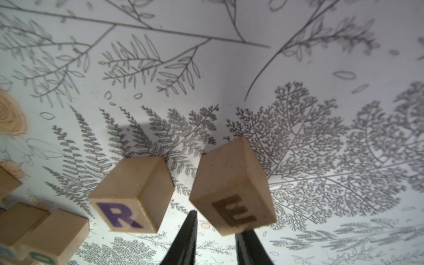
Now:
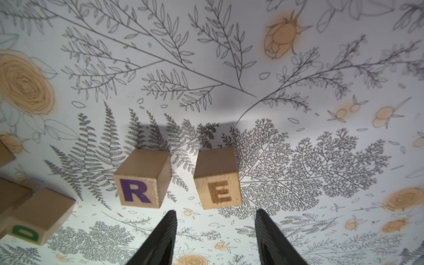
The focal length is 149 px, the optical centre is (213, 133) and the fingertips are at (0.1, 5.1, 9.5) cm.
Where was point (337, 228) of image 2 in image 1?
out of view
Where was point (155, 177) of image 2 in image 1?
[136, 197]
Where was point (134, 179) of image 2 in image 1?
[112, 201]
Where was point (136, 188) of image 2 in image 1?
[119, 212]
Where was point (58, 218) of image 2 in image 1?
[70, 241]
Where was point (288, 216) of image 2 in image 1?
[347, 223]
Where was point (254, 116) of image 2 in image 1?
[272, 82]
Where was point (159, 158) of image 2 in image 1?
[146, 169]
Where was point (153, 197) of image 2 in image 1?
[143, 222]
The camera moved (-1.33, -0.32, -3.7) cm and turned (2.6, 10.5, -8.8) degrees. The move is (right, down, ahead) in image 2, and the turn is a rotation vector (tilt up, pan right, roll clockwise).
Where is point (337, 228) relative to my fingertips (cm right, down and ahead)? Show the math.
Same point in image 1: out of view, so can't triangulate
Depth ≈ 15.9 cm
Right of the camera ≈ 13.3 cm
Down from the camera ≈ 9.6 cm
From the fingertips = (right, down, depth) − fingertips = (13.3, 9.6, 15.9) − (0.1, 5.1, 9.5) = (13.2, 4.5, 6.4) cm
Between the fingers? no
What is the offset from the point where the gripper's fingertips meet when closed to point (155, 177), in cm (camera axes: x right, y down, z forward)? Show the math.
Same point in image 1: (136, 197)
Lens distortion: small
Without the rotation = (136, 197) rotated by (-2.6, -10.5, 8.8) degrees = (84, 197)
Disparity in x = 84 − 155 = -71 px
Pixels from centre = 84 − 213 = -129 px
Depth = (focal length × move right − pixels from centre × move ahead) / disparity = (149 × (-1.33) − (-129) × (-3.7)) / (-71) = (-198.17 − 477.3) / (-71) = -675.47 / (-71) = 9.5 cm
Right of the camera ≈ -3.8 cm
Down from the camera ≈ 2.6 cm
From the fingertips = (right, down, depth) − fingertips = (-3.8, 2.6, 9.5) − (0.1, 5.1, 9.5) = (-3.9, -2.5, 0.0) cm
Between the fingers? no
